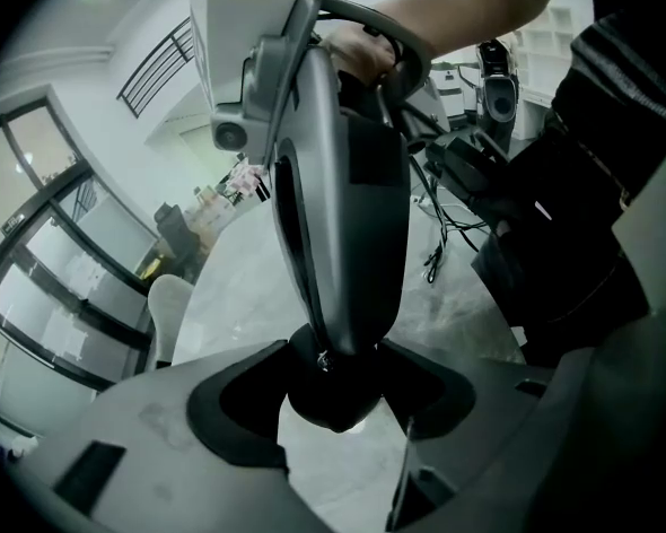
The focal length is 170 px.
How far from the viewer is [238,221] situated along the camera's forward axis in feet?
2.05

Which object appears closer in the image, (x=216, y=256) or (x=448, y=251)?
(x=448, y=251)

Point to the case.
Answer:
(333, 403)

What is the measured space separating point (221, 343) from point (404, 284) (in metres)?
0.36

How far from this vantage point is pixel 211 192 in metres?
2.77

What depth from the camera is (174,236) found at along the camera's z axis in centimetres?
169.8

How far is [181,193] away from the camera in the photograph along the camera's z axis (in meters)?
2.39

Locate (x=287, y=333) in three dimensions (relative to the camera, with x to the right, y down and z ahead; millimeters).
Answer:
(-72, 108, 259)

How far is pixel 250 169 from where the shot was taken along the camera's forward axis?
49.37 inches

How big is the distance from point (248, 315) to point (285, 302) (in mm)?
87

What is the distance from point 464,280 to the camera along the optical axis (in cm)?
20.3

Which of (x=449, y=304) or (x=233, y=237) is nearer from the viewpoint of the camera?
(x=449, y=304)

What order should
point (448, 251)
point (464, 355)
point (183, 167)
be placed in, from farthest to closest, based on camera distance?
1. point (183, 167)
2. point (448, 251)
3. point (464, 355)

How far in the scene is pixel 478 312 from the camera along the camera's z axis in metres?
0.17

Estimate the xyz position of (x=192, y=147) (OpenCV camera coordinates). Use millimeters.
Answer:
(-3265, -2736, 2747)

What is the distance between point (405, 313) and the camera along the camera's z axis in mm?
213

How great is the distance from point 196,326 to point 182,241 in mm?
2158

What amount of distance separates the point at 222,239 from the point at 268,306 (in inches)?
17.68
